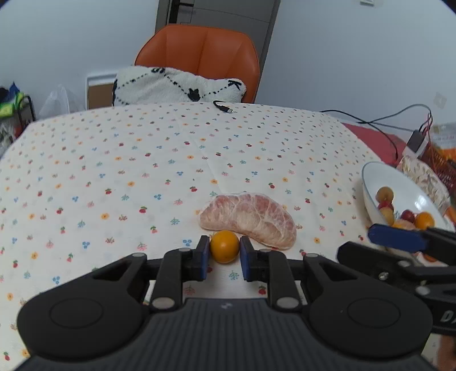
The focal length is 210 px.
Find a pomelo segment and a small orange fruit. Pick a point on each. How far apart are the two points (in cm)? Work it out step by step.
Pomelo segment: pixel (250, 218), depth ~ 18.3 cm
Small orange fruit: pixel (224, 246), depth ~ 14.9 cm
Gap in the image plane ~ 2.8 cm
Depth gap = 18.3 - 14.9 = 3.4 cm
Straight-line distance = sqrt(gap in the image plane**2 + depth gap**2) = sqrt(2.8**2 + 3.4**2) = 4.4 cm
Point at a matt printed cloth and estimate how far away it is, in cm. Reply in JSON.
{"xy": [143, 160], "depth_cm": 23.5}
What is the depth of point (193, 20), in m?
1.10
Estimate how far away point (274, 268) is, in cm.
8.7
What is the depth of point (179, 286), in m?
0.07
